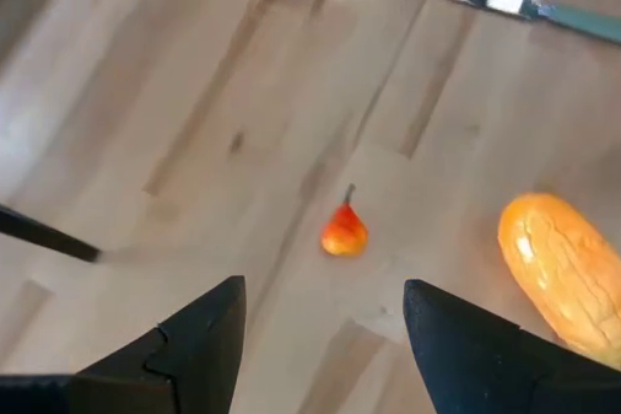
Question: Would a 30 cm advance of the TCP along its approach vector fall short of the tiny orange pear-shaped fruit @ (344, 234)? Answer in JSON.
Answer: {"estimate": false}

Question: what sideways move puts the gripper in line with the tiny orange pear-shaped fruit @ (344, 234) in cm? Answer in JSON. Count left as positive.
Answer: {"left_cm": -2.5}

